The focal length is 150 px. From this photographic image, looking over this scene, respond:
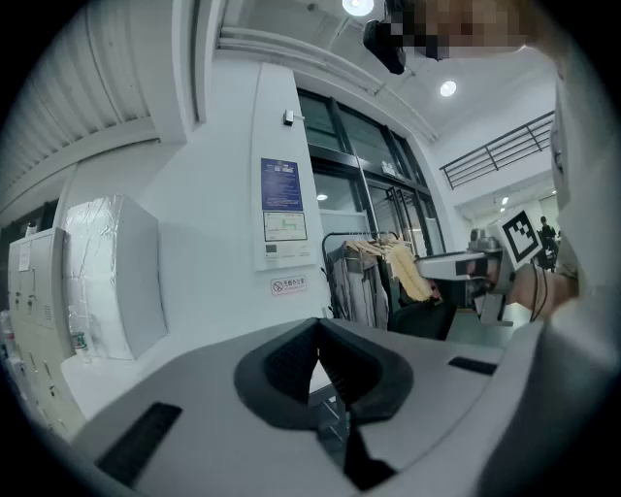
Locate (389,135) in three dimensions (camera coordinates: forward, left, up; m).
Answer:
(2.907, -1.966, 2.830)

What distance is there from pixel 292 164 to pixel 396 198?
6.178ft

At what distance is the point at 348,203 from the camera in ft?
6.250

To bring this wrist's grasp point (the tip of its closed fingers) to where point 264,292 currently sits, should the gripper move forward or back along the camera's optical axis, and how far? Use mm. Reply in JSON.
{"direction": "forward", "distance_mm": 782}

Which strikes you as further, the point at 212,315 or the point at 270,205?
the point at 270,205

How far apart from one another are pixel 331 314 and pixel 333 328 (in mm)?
1024

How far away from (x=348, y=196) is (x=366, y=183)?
29.7cm

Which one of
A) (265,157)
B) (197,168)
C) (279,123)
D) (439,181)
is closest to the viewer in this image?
(197,168)

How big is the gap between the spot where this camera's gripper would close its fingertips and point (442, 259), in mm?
181

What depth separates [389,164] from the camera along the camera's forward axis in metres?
2.201

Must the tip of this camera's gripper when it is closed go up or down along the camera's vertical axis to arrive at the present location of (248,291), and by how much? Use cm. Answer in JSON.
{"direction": "down", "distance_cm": 22.4}

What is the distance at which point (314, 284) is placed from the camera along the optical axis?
3.423 ft

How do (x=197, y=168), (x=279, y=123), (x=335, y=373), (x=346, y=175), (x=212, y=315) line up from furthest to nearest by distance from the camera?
(x=346, y=175) → (x=279, y=123) → (x=197, y=168) → (x=212, y=315) → (x=335, y=373)

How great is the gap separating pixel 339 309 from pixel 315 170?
1.632m

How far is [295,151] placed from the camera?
1167 millimetres

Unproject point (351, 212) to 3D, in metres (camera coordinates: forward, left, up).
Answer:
(1.795, -0.509, 0.448)

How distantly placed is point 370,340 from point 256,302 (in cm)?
92.5

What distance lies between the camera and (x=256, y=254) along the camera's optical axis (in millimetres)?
880

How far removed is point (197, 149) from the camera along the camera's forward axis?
0.842m

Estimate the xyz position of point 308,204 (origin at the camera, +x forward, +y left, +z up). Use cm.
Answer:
(110.5, 2.7, 33.3)

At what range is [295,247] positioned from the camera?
3.251 ft

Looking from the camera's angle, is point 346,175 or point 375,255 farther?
point 346,175

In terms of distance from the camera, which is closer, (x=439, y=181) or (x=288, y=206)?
(x=288, y=206)

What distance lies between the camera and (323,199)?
172.9 cm

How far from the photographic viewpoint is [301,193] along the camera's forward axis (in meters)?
1.097

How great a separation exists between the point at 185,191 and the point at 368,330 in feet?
3.963

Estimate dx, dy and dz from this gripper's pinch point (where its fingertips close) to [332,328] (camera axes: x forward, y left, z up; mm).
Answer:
(-17, -6, -3)
